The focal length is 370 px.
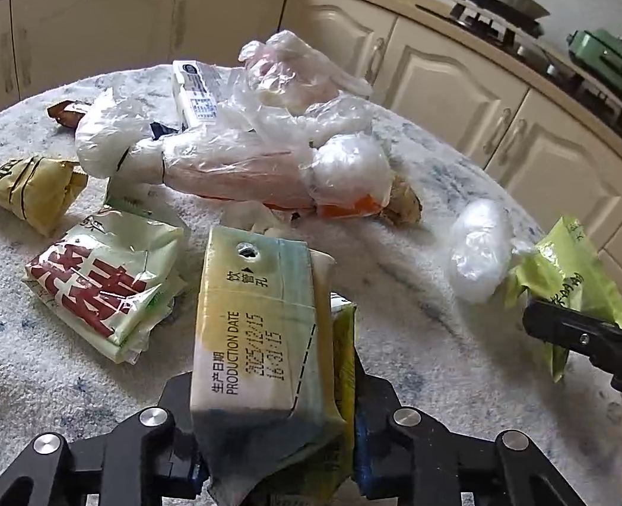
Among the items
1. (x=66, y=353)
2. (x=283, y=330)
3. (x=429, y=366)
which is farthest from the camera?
(x=429, y=366)

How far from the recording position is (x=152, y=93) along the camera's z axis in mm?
302

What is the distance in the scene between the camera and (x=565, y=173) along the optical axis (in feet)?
2.444

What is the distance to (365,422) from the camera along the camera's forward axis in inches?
3.10

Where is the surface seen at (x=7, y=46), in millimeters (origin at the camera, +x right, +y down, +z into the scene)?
(-553, -386, 435)

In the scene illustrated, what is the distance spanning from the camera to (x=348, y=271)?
233 mm

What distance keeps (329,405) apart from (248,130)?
0.499 feet

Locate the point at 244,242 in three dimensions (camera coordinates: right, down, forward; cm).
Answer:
(-1.7, -0.3, 9.7)

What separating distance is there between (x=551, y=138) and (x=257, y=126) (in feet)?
2.786

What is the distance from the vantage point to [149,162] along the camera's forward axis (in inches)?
6.76

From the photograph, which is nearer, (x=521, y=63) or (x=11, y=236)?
(x=11, y=236)

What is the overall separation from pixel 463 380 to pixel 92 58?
0.843m

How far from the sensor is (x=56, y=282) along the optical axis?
139mm

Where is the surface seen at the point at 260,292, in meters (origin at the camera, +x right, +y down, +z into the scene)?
(-0.012, 0.009, 0.087)

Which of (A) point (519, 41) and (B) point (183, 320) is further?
(A) point (519, 41)

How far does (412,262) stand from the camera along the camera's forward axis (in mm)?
260

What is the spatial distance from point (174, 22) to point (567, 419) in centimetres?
96.7

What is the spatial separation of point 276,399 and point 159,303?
0.351 ft

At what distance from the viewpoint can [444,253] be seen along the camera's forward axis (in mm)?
279

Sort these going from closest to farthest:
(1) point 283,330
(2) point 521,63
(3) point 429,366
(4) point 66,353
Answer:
(1) point 283,330 → (4) point 66,353 → (3) point 429,366 → (2) point 521,63

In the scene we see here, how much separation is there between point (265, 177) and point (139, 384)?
0.393 ft

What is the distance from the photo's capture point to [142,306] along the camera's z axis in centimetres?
14.6
